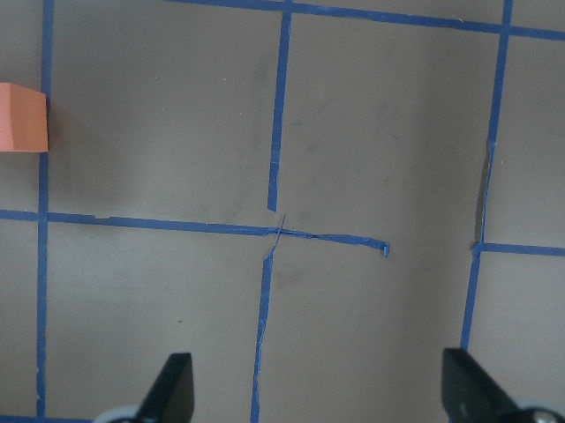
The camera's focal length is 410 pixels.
Could you tell me how far to the left or right the orange block seen at column 22, row 105 is from the fingers in centimeters? A rough figure will do. -> left by 26 cm
Determine if the end effector, advanced 10 cm along its pointing direction, would still be short of the orange block seen at column 22, row 105. Reply YES or NO. -> YES
